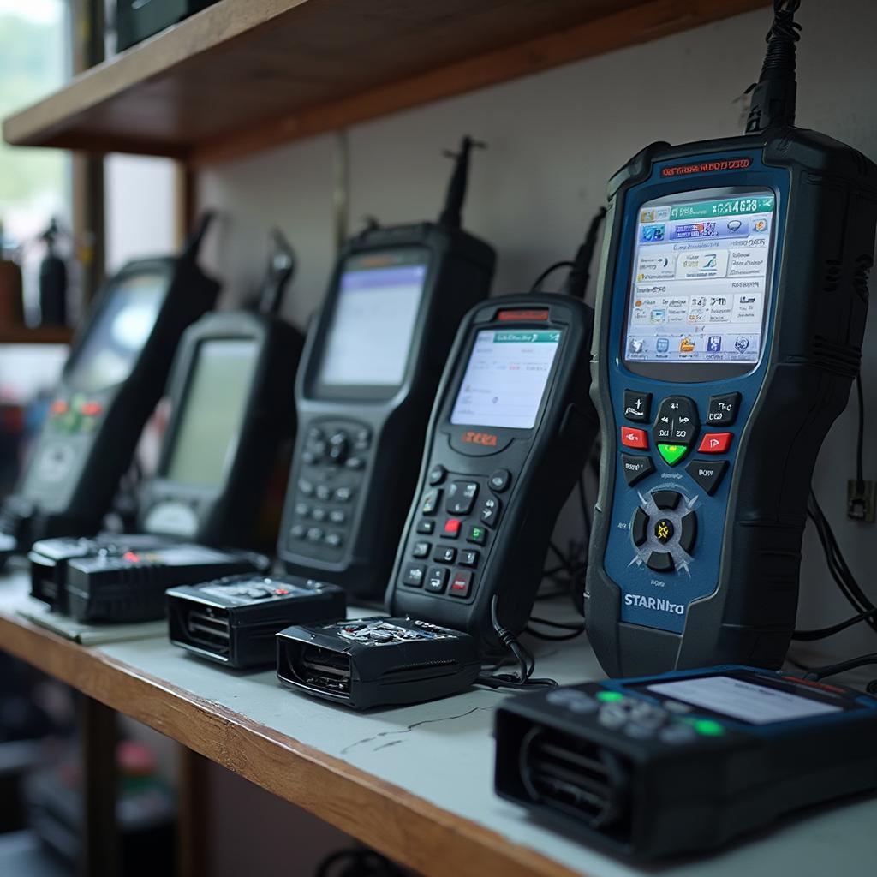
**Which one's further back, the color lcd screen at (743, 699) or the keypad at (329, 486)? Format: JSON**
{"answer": "keypad"}

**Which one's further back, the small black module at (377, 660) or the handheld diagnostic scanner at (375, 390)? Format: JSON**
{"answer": "handheld diagnostic scanner"}

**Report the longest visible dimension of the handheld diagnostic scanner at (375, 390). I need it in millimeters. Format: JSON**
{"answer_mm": 242}

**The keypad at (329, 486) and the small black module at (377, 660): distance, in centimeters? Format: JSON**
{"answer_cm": 21.2}

